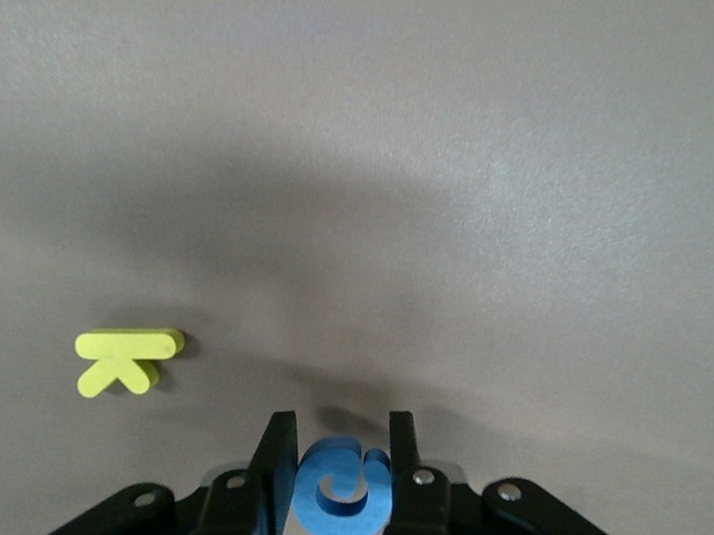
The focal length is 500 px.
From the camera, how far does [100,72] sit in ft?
0.518

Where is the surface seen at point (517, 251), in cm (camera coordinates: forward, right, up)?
(16.2, 5.3, 0.5)

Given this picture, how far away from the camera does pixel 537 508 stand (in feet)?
0.336

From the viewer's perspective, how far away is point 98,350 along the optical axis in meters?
0.163

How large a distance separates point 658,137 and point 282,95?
0.121 metres

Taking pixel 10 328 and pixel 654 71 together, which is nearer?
pixel 654 71

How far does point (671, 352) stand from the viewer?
16.4cm

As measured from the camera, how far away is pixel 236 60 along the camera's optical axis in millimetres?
156

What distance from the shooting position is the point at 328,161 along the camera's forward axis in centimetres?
16.0

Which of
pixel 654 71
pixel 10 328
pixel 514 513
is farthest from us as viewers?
pixel 10 328

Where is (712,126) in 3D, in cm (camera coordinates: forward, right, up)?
(15.3, 11.4, 4.6)

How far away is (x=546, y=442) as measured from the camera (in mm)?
171

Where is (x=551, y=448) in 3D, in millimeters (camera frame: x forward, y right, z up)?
(171, 68, -63)

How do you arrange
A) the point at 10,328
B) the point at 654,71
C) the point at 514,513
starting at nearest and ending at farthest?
the point at 514,513
the point at 654,71
the point at 10,328

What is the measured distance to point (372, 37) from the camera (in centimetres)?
15.3

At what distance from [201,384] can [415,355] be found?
7.4 centimetres

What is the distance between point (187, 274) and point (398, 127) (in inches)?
3.32

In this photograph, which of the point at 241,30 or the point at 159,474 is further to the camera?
the point at 159,474

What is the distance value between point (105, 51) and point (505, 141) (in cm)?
13.0

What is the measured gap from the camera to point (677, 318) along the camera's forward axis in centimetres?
16.3

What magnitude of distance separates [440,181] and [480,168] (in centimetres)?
1.3

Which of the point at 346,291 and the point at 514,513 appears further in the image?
the point at 346,291

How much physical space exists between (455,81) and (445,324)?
7.9cm
